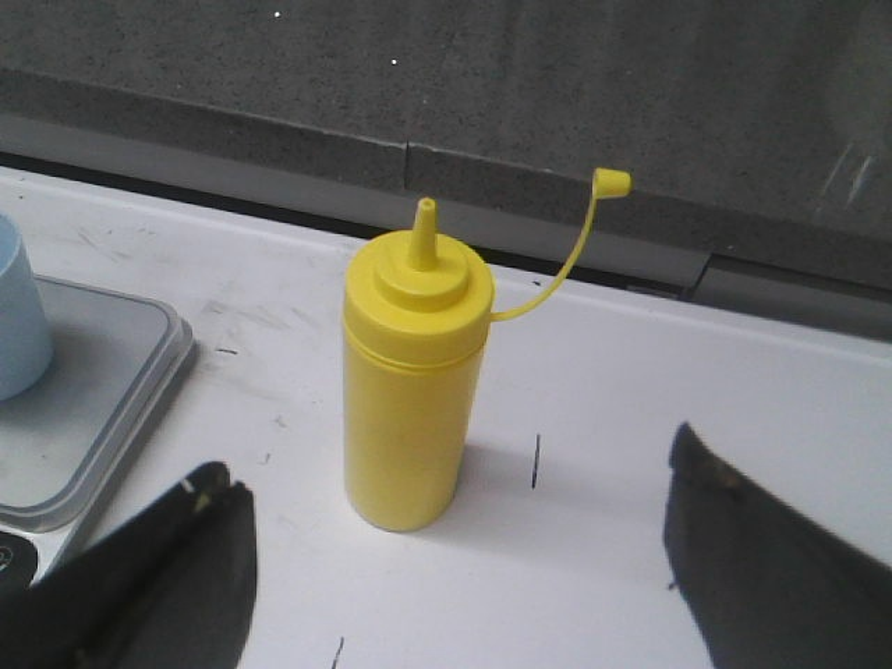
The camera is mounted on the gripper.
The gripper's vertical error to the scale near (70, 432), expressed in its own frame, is 107 mm down.
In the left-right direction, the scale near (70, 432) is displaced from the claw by 193 mm left.
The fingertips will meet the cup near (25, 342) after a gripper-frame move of 211 mm left, 61 mm down and 218 mm forward.
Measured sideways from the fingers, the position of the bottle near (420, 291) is 12 mm left.
